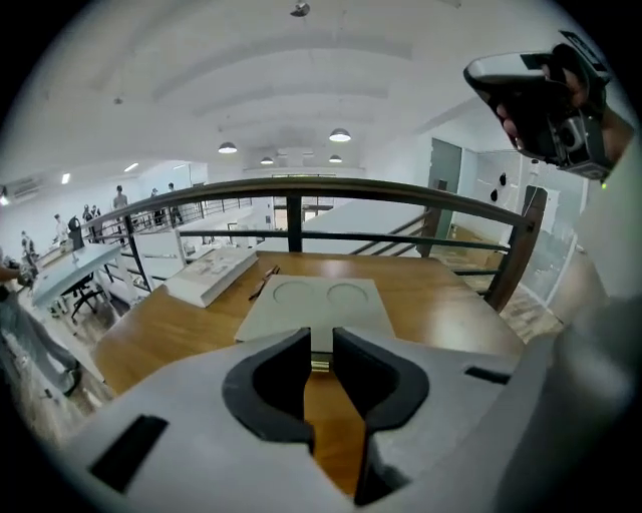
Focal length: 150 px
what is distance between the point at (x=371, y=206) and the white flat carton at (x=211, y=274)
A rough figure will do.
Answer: approx. 82in
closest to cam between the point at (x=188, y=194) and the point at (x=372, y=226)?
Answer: the point at (x=188, y=194)
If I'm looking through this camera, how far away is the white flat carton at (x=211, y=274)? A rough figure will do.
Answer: approx. 14in
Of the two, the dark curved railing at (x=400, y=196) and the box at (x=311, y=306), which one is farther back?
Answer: the dark curved railing
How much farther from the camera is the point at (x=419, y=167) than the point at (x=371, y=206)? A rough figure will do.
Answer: approx. 25in
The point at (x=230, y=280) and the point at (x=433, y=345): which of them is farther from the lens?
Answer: the point at (x=230, y=280)
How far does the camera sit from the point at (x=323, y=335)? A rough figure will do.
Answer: approx. 8in
